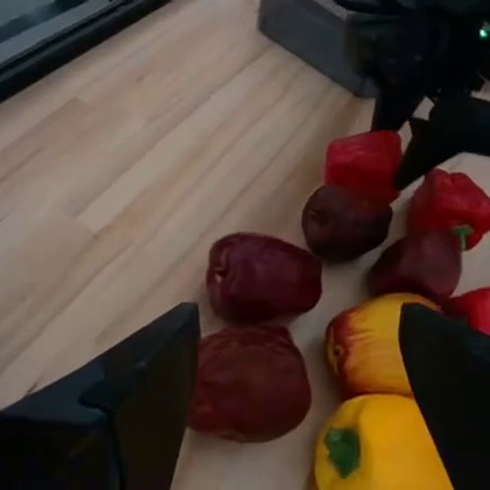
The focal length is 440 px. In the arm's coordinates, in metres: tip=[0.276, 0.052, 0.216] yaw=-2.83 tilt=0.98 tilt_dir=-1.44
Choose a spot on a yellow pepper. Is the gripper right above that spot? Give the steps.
Yellow pepper: at (374, 447)
Spot straight below the gripper: (191, 467)
Gap right in the picture ≈ 0.096 m
Gap up in the picture ≈ 0.005 m
Picture right, in the arm's axes = (cos(yaw), sin(yaw)) = (cos(-2.83), sin(-2.83)) = (-0.952, -0.307)
Picture up, in the arm's axes = (-sin(yaw), cos(yaw)) = (0.307, -0.952)
Move = gap right · picture right + gap up · picture up = 0.096 · (-0.952, -0.307) + 0.005 · (0.307, -0.952) = (-0.090, -0.034) m
Target = tip + move = (0.276, 0.052) + (-0.090, -0.034) = (0.186, 0.018) m
Distance to move = √((-0.090)² + (-0.034)²) = 0.096 m
Lined up (within 0.02 m)? 0.096 ≥ 0.02, so no
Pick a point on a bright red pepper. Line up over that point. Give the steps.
Bright red pepper: at (362, 158)
Spot straight below the gripper: (191, 467)
Gap right in the picture ≈ 0.107 m
Gap up in the picture ≈ 0.222 m
Picture right, in the arm's axes = (cos(yaw), sin(yaw)) = (cos(-2.83), sin(-2.83)) = (-0.952, -0.307)
Picture up, in the arm's axes = (-sin(yaw), cos(yaw)) = (0.307, -0.952)
Move = gap right · picture right + gap up · picture up = 0.107 · (-0.952, -0.307) + 0.222 · (0.307, -0.952) = (-0.034, -0.244) m
Target = tip + move = (0.276, 0.052) + (-0.034, -0.244) = (0.242, -0.192) m
Distance to move = √((-0.034)² + (-0.244)²) = 0.246 m
Lined up already (within 0.02 m)? 0.246 ≥ 0.02, so no
